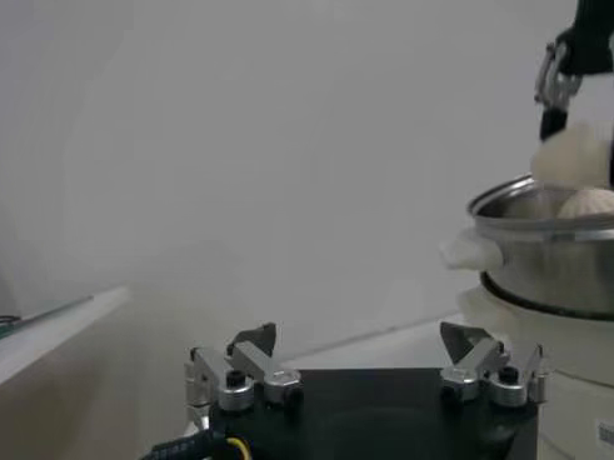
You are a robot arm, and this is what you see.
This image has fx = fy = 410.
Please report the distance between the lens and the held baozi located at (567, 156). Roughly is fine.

Roughly 33 centimetres from the viewpoint.

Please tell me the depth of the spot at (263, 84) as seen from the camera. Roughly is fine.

Looks like 65 centimetres.

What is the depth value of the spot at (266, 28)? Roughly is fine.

It's about 63 centimetres away.

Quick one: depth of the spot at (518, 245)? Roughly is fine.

It's roughly 30 centimetres from the lens.

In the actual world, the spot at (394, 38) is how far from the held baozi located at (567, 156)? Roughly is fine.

It comes to 38 centimetres.

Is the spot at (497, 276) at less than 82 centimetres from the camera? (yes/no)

yes

